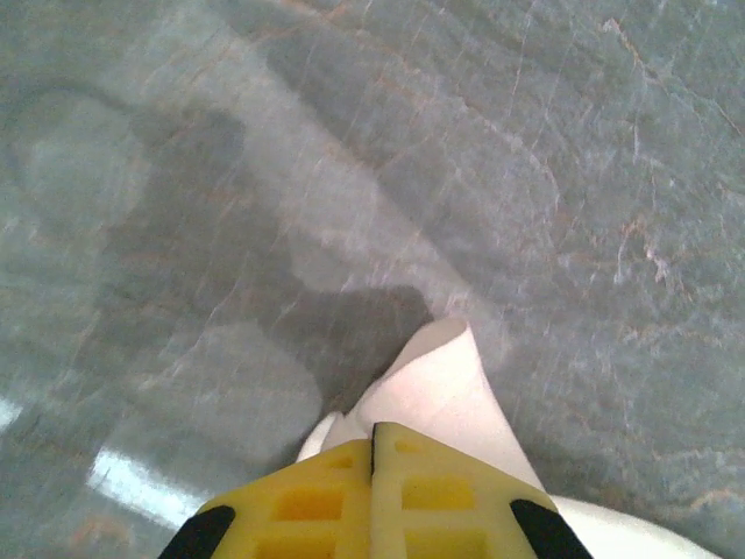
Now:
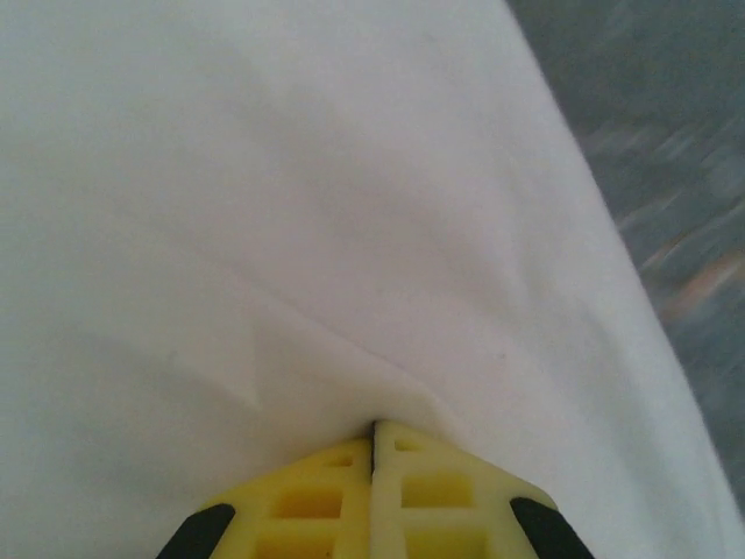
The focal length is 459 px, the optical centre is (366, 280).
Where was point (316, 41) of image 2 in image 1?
[598, 439]
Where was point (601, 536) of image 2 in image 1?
out of view
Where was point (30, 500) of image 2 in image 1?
out of view
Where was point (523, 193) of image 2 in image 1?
[647, 478]
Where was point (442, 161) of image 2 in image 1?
[625, 472]
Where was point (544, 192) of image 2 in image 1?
[654, 477]
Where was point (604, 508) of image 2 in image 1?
out of view
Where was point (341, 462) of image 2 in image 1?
on the gripper
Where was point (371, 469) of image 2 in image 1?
on the gripper
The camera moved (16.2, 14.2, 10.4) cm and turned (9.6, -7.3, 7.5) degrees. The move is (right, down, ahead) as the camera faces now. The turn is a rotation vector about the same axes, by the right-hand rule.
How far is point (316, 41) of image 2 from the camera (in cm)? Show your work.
Match in image 1: (598, 439)
Lens distortion: small
Corrected for the turn = (598, 439) rotated by (-9.6, 7.3, -7.5) degrees = (727, 507)
Shift in y = 507 − 41 = 466 px
Pixels from centre = 507 − 280 = 227 px
Depth = (focal length × move down − pixels from centre × move ahead) ÷ shift = (459 × 14.2 − 227 × 10.4) ÷ 466 = (6517.8 − 2360.8) ÷ 466 = 4157 ÷ 466 = 8.9 cm
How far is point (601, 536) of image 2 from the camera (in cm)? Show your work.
Match in image 1: out of view, so can't triangulate
Estimated depth ≈ 10.9 cm
